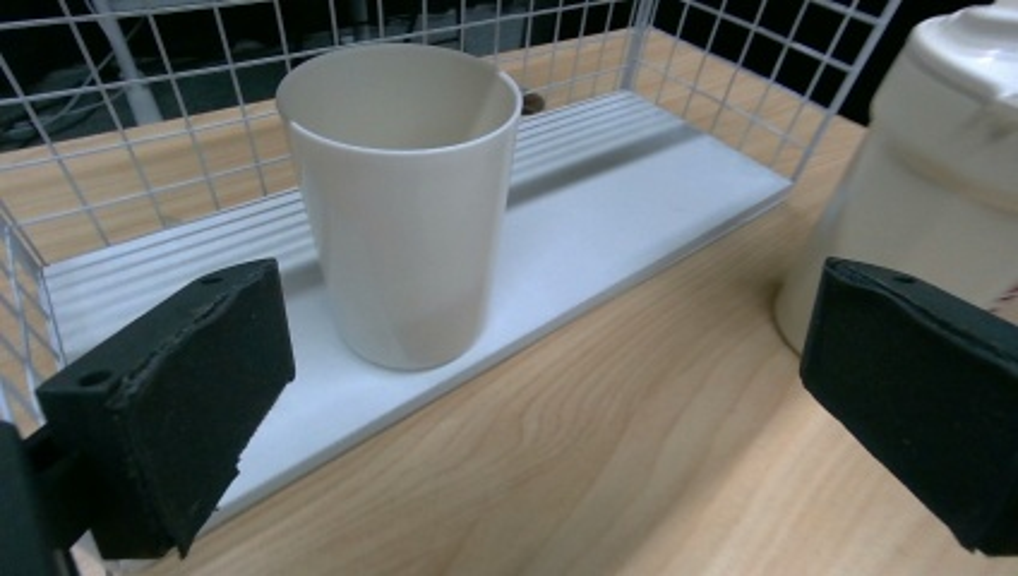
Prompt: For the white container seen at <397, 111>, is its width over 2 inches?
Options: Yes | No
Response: Yes

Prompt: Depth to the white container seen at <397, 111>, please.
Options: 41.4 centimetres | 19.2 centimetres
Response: 19.2 centimetres

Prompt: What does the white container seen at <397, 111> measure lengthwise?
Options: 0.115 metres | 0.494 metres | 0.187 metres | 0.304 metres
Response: 0.115 metres

